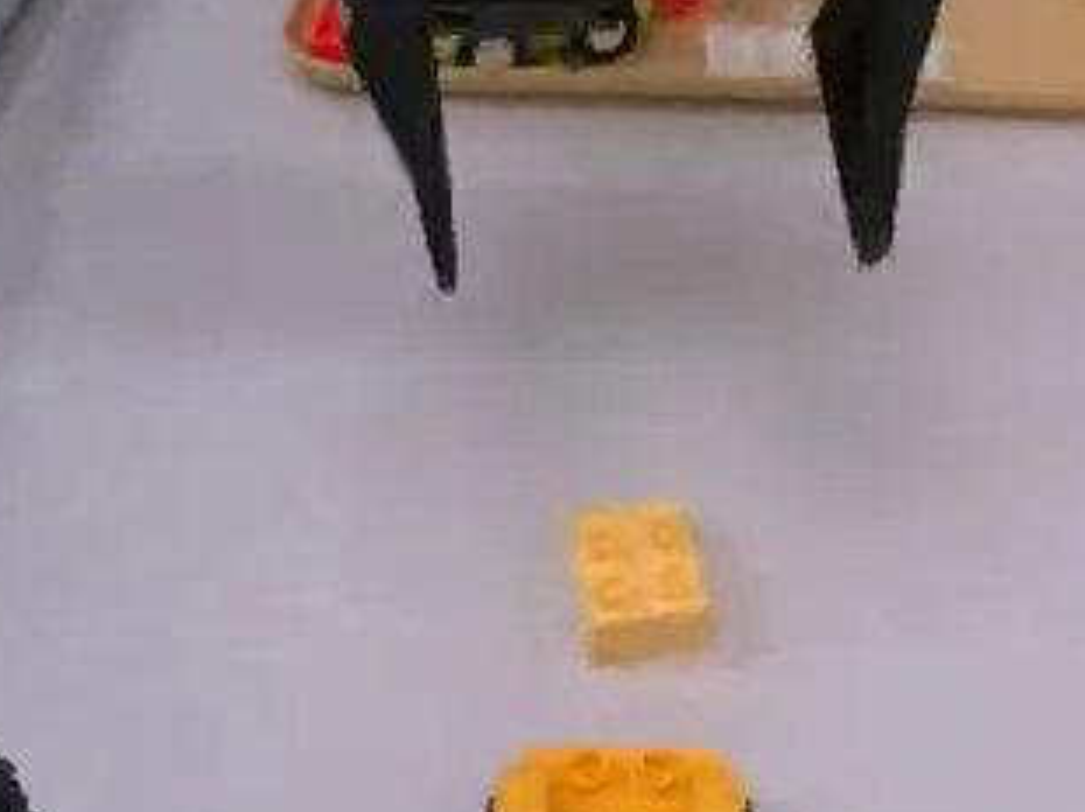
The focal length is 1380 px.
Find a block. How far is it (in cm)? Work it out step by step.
Location: (642, 579)
Opposite edges: (629, 504), (651, 656)
Apparent size = √((651 - 629)² + (656 - 504)²) = 154 px
True size ≈ 4.0 cm
Depth = focal length × true size / apparent size = 1380 × 4.0 / 154 = 35.8 cm
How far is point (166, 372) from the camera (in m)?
0.431
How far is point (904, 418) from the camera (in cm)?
42.9
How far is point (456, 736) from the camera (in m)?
0.344
